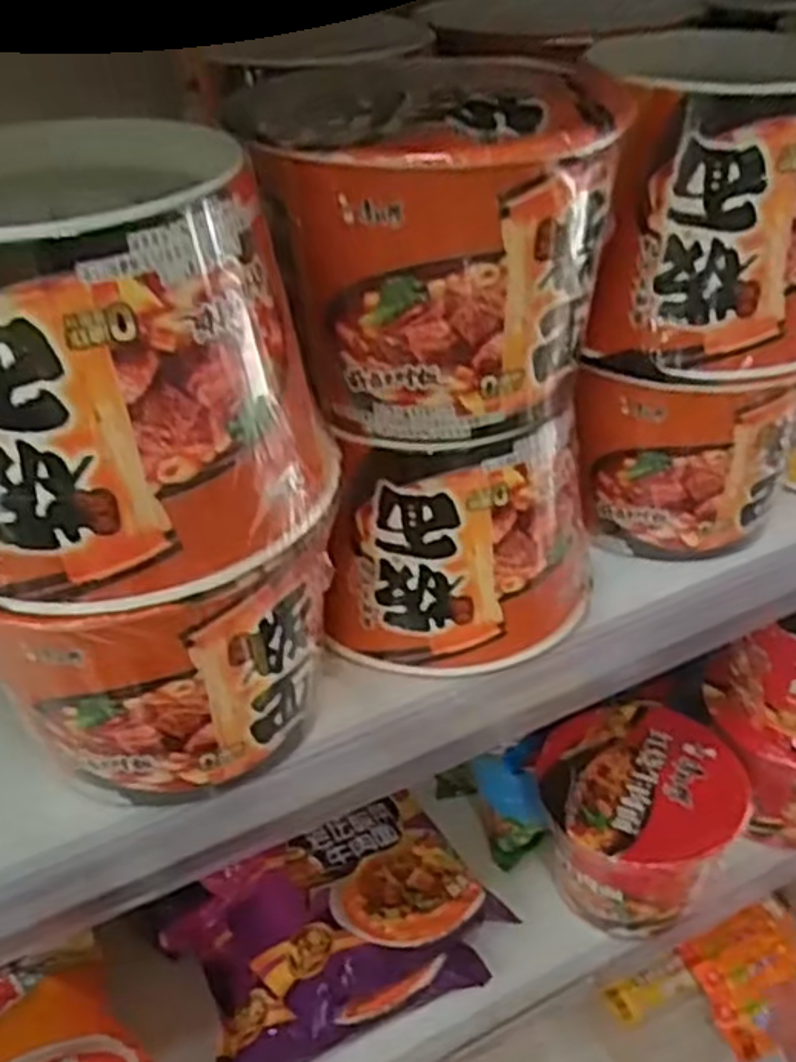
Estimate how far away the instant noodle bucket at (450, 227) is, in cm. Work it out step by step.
Opposite edges: (223, 118), (629, 118)
Physical span ≈ 15.4 cm
Apparent span = 629 - 223 = 406 px
Focal length ≈ 950 px
Distance = focal length × physical span / apparent span = 950 × 15.4 / 406 = 36.0 cm
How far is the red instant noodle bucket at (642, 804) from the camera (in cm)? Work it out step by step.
Opposite edges: (639, 699), (639, 935)
Physical span ≈ 16.4 cm
Apparent span = 935 - 699 = 236 px
Distance = focal length × physical span / apparent span = 950 × 16.4 / 236 = 66.0 cm
